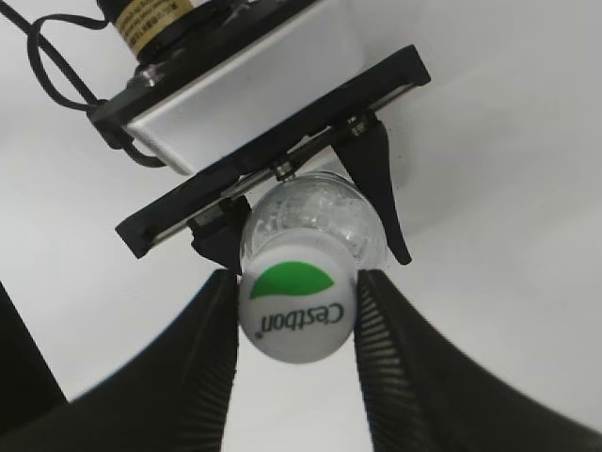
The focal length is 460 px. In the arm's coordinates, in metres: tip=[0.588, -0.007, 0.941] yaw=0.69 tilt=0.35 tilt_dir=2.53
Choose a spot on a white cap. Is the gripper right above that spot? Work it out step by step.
White cap: at (295, 309)
Spot straight below the gripper: (298, 305)
Offset right in the image ≈ 0.000 m
Offset up in the image ≈ 0.004 m
Image right, in the arm's axes = (cos(yaw), sin(yaw)) = (cos(0.69), sin(0.69)) = (0.771, 0.637)
Image up, in the arm's axes = (-sin(yaw), cos(yaw)) = (-0.637, 0.771)
Move = offset right × image right + offset up × image up = 0.000 × (0.771, 0.637) + 0.004 × (-0.637, 0.771) = (-0.003, 0.003) m
Goal = tip + move = (0.588, -0.007) + (-0.003, 0.003) = (0.585, -0.004) m
Length of the move = √((-0.003)² + 0.003²) = 0.004 m
Lined up (within 0.02 m)? 0.004 < 0.02, so yes
